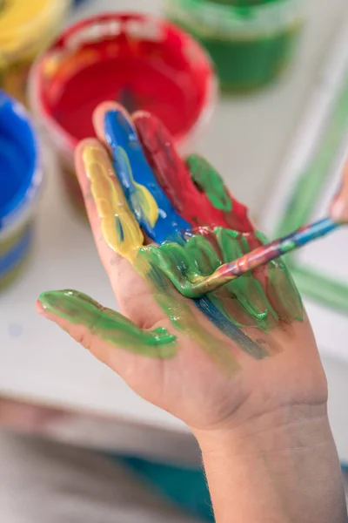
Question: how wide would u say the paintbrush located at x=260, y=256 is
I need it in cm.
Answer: approximately 0.5 centimeters

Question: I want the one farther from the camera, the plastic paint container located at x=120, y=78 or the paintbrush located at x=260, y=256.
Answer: the plastic paint container

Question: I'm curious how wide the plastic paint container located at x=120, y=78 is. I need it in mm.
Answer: approximately 86 millimeters

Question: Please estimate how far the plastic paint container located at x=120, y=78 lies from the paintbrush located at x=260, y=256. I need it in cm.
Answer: approximately 18.4 centimeters

